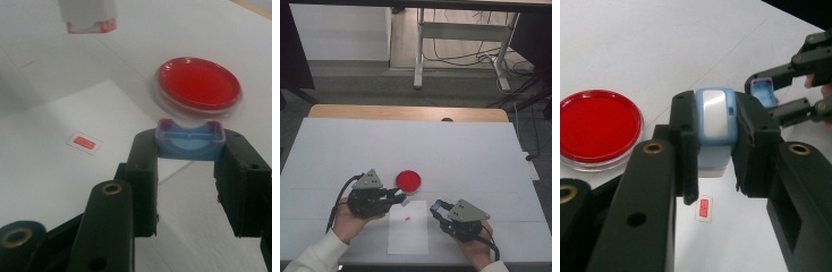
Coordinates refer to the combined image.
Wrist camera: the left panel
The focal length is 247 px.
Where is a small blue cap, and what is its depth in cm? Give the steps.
Position in the image: (188, 140)
Opposite edges: (156, 139), (224, 141)
Span in pixels = sqrt((224 - 156)**2 + (141 - 139)**2) = 68 px
Physical span ~ 2.3 cm
Depth = focal length * physical span / span in pixels = 247 * 2.3 / 68 = 8.4 cm
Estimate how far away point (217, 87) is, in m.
0.220
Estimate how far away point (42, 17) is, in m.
0.286
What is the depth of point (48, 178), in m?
0.148
